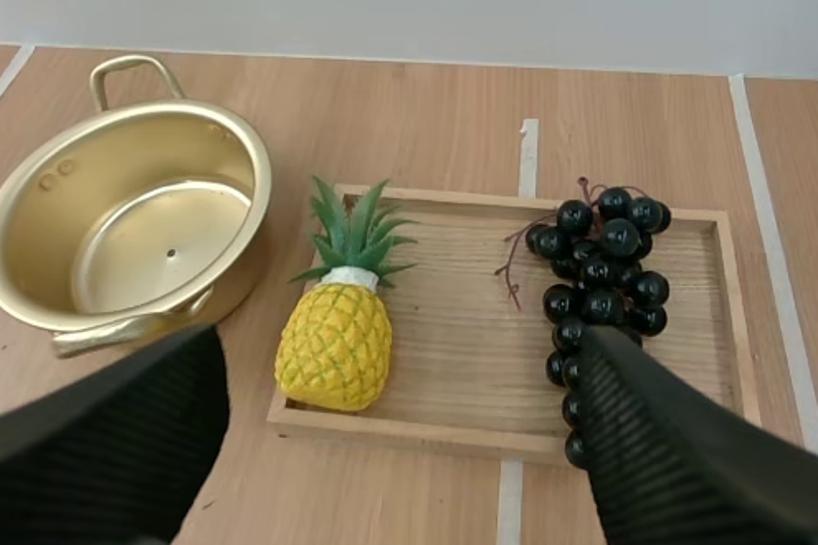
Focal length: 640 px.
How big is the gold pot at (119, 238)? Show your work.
Physical size ≈ 15.9 cm
Edges: (52, 331), (227, 111)
Size in the image = sqrt((227 - 52)^2 + (331 - 111)^2) = 281 px
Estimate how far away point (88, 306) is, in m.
0.400
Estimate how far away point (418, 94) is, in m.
0.520
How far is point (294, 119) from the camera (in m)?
0.508
